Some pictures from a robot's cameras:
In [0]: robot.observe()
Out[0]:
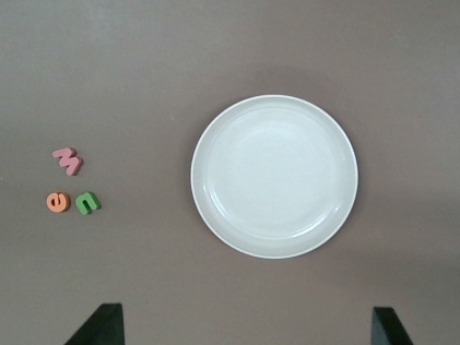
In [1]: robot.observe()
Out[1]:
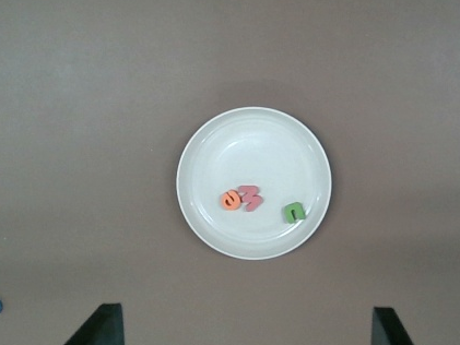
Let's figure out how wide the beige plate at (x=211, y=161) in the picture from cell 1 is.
19.8 cm.
